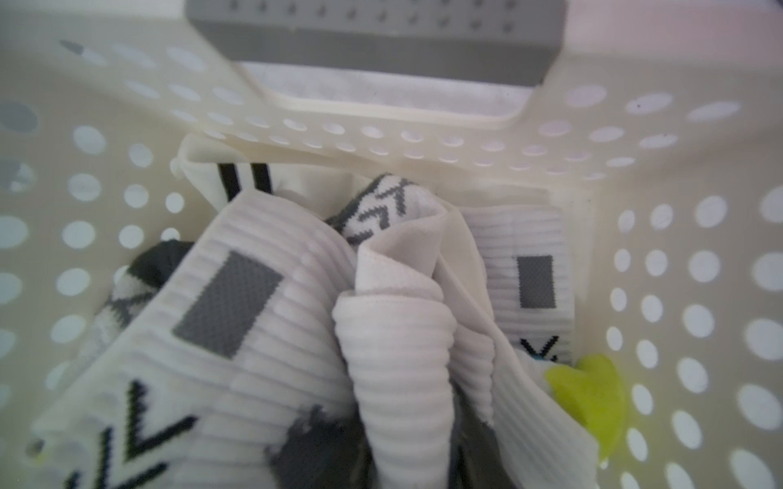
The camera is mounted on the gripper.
Question: Along the line the hand is pointing, how far ahead of the fingertips does the sock near (518, 233) lie (cm)?
Answer: 3.9

Question: If I wanted my jaws lined up with the sock near (518, 233), how far would I slide sideways (cm)?
Answer: right: 4.6

Question: Say whether I should move up or down, in my camera's view, to point at the sock near (518, 233).
Answer: up

